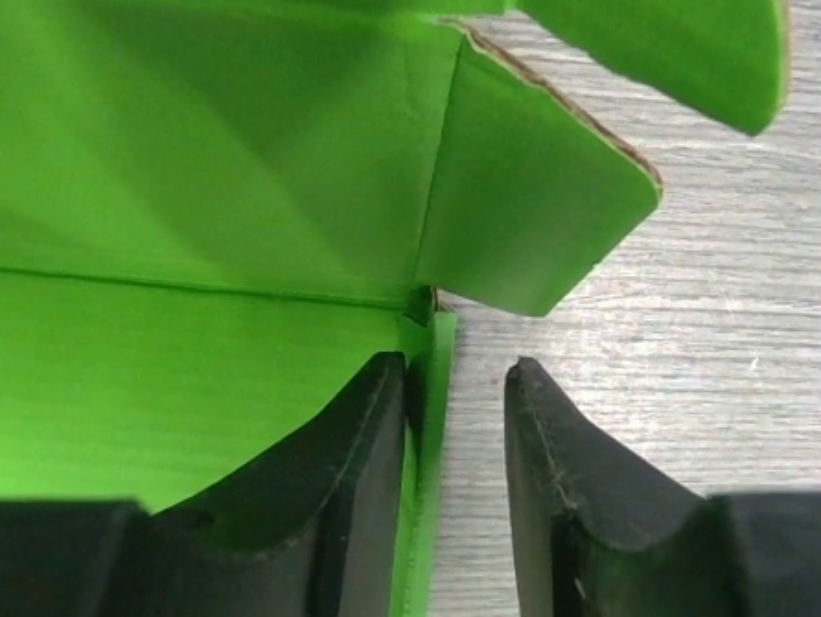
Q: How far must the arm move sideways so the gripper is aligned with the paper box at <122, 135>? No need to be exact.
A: 0.04 metres to the left
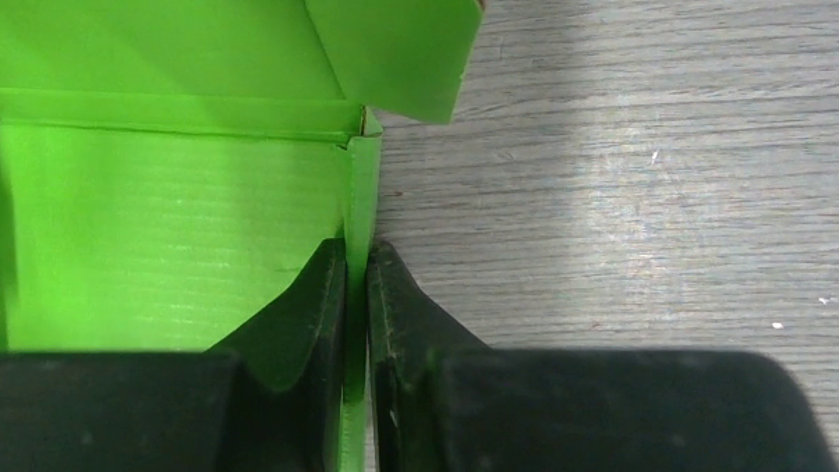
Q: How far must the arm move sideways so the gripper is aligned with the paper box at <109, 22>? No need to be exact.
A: 0.04 metres to the left
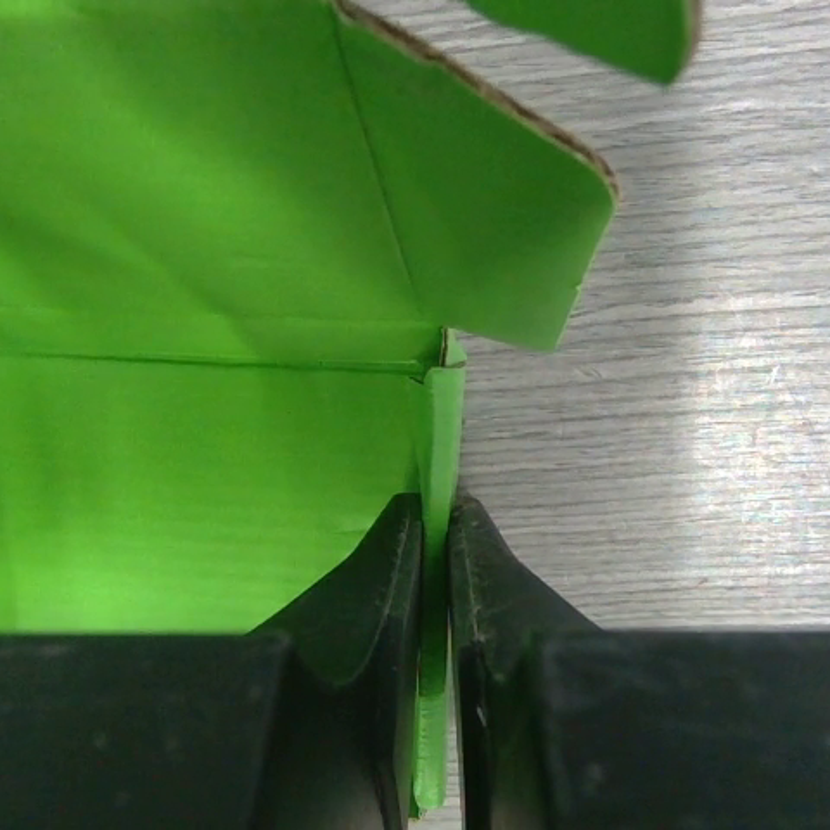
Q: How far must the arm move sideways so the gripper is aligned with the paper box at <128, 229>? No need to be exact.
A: 0.04 metres to the left
